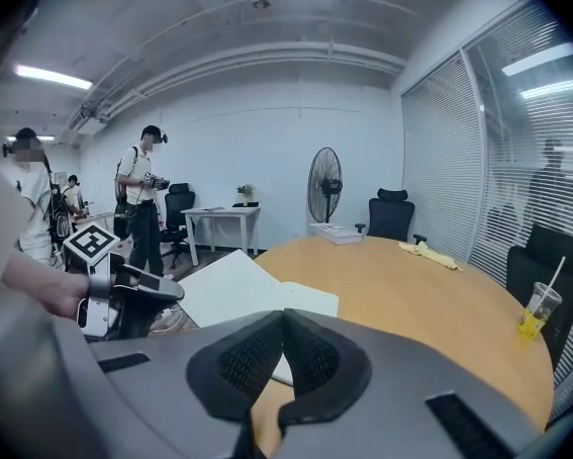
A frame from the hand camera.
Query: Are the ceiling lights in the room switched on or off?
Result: Switched on
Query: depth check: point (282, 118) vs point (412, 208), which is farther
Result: Probably point (282, 118).
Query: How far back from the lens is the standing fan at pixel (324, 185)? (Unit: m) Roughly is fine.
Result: It's 1.5 m away.
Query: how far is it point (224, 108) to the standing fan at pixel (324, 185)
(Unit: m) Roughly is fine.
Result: Just about 1.9 m.
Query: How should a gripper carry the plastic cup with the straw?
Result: Gently and upright, without squeezing hard
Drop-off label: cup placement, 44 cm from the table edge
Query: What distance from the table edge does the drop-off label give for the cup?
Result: The label gives 44 cm from the table edge.
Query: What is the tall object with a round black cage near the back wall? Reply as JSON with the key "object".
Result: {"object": "standing fan"}
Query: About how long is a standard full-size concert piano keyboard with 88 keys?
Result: A full 88-key piano keyboard is about 1.2 metres long.
